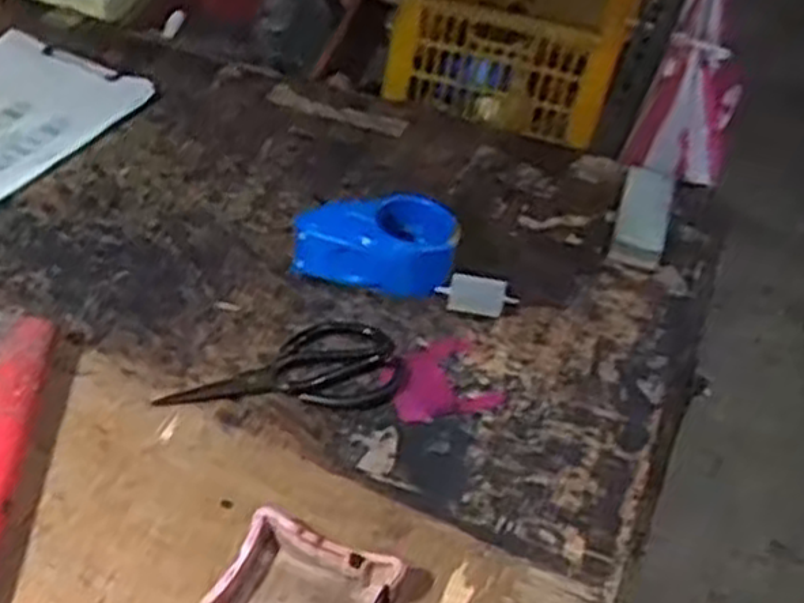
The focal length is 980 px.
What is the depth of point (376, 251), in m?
0.94
